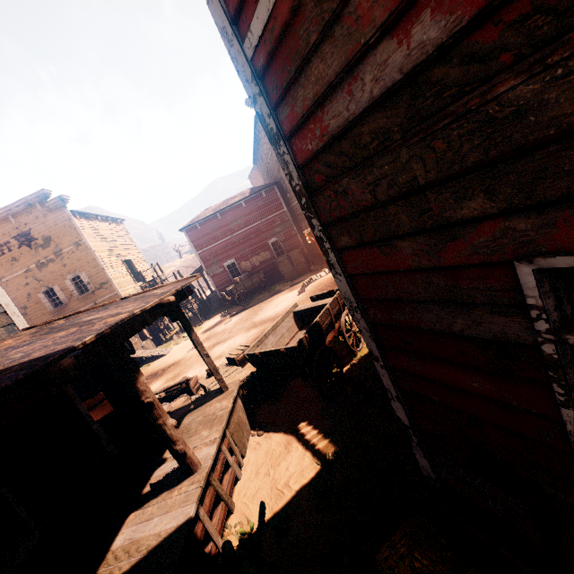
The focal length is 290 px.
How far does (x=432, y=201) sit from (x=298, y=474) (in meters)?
5.17

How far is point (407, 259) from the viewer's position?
5.48 ft

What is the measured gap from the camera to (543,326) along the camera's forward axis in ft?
3.95

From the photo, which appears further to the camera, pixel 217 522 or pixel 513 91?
pixel 217 522

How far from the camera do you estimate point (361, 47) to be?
128cm

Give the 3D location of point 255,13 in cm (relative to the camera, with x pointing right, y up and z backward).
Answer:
(-19, 160, -168)

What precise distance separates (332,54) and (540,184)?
112 cm

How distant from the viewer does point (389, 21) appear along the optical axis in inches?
44.7

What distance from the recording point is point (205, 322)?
22281 mm

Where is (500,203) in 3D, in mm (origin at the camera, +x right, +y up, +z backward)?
(846, 332, -1136)

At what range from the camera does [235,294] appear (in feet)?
68.2

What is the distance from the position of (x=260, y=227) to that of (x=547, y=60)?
22665 millimetres

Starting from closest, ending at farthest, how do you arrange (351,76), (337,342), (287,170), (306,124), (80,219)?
(351,76)
(306,124)
(287,170)
(337,342)
(80,219)

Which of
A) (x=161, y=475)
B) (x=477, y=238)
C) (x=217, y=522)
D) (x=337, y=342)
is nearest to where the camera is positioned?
(x=477, y=238)

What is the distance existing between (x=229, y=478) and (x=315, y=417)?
2.02 m

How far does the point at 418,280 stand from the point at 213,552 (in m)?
4.87

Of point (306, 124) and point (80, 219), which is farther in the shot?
point (80, 219)

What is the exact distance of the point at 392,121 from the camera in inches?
53.2

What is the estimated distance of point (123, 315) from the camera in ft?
13.2

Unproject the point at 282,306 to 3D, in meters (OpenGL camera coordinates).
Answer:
(-0.22, -1.08, -16.00)

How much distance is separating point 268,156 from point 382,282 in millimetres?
22805

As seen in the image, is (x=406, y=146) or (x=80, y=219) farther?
(x=80, y=219)

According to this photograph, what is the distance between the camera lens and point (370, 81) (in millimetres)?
1328
